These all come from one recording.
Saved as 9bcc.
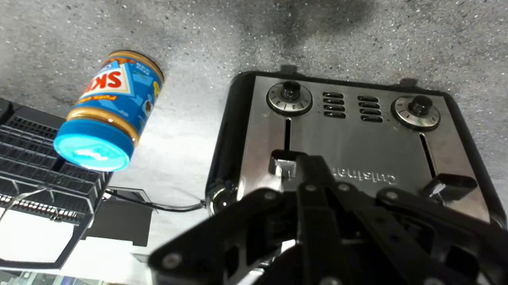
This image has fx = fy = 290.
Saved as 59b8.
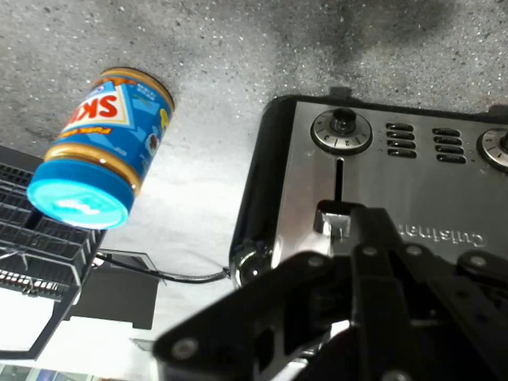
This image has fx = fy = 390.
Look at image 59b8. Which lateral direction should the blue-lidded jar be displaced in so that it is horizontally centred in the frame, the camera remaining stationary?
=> Right
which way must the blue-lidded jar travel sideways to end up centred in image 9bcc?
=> Right
